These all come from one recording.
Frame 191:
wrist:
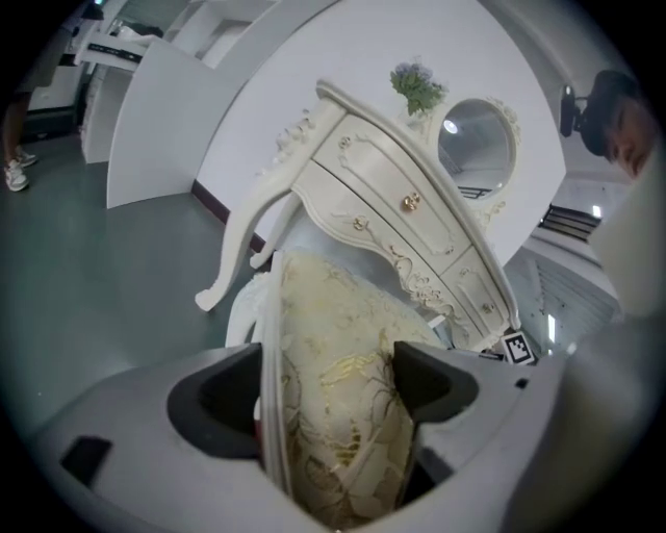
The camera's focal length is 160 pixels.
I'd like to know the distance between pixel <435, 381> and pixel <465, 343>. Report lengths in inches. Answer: 23.4
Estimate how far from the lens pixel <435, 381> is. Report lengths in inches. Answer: 2.4
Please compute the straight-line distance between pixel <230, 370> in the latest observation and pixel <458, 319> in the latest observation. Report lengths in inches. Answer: 22.0
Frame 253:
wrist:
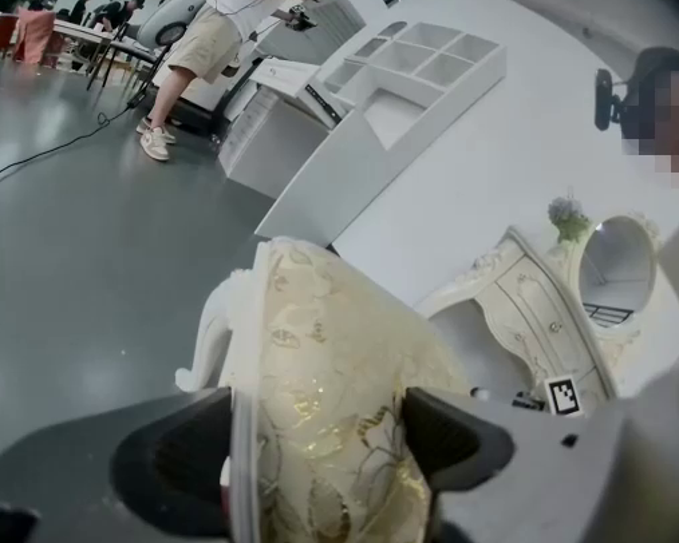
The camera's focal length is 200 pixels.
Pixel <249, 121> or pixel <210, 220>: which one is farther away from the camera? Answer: pixel <249, 121>
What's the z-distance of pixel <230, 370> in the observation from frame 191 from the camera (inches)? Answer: 2.4
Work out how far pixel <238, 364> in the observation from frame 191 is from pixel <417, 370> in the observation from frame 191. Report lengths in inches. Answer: 3.9
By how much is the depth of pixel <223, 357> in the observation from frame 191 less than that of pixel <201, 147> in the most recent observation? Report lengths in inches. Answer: 47.6
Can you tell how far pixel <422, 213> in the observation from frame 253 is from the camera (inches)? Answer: 44.2
